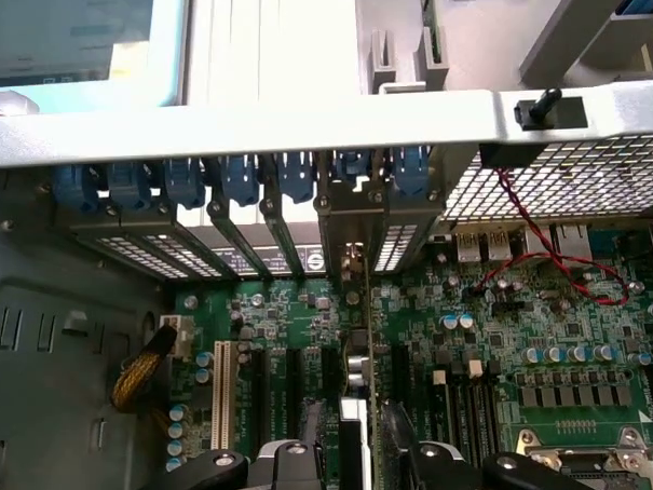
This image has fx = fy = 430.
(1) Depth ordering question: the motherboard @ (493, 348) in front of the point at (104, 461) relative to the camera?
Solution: no
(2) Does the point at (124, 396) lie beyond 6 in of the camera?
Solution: yes
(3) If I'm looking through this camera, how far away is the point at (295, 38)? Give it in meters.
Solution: 0.330 m
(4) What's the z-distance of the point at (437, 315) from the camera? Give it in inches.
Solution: 10.0 in
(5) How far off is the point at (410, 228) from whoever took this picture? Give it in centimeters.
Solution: 17.6 cm
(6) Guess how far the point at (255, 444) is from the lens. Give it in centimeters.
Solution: 23.6 cm
